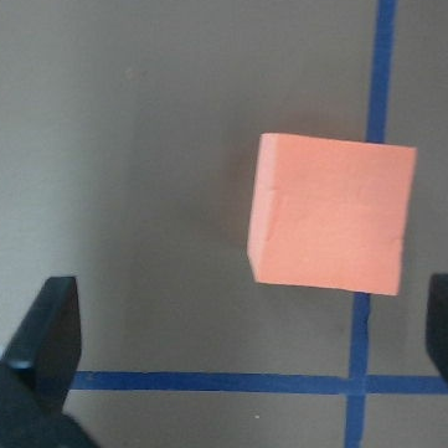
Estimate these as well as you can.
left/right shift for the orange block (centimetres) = right by 3.6
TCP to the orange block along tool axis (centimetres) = 8.6
